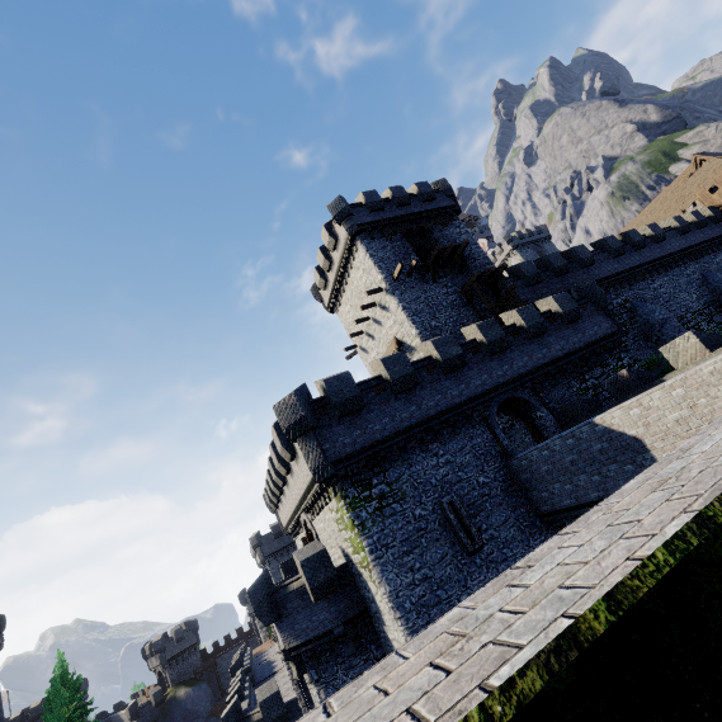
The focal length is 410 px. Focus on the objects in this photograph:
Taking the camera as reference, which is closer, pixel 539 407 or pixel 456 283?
pixel 539 407

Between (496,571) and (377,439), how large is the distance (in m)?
7.25

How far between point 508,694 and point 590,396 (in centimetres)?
2448

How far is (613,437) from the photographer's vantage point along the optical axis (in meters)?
13.6

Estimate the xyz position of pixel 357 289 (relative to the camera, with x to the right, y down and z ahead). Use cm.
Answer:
(-34, -581, 3325)

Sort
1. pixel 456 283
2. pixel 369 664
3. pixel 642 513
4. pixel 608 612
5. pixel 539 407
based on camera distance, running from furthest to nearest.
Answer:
pixel 456 283 → pixel 539 407 → pixel 369 664 → pixel 642 513 → pixel 608 612

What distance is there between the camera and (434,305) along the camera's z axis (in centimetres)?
2903

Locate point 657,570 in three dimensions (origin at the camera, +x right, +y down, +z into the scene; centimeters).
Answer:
(102, 72, 139)

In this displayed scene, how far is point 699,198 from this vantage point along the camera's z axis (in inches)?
1599

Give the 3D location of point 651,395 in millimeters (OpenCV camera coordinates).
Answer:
(8621, 1018, 12046)

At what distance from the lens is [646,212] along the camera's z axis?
5993cm

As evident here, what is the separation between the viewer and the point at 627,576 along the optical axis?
138 cm

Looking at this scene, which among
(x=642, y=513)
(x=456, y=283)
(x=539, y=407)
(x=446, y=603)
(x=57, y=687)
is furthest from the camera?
(x=57, y=687)

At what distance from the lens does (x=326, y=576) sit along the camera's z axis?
18052 mm

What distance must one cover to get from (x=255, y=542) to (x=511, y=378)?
5172 centimetres

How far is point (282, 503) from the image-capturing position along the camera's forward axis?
2963 centimetres

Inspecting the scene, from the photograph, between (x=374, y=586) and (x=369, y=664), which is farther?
(x=369, y=664)

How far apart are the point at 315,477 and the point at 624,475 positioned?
11277 millimetres

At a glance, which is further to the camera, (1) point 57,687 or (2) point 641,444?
(1) point 57,687

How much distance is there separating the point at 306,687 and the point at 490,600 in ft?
77.7

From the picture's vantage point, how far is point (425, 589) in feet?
51.5

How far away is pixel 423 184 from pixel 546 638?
36.2 meters

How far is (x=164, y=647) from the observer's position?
5990 centimetres
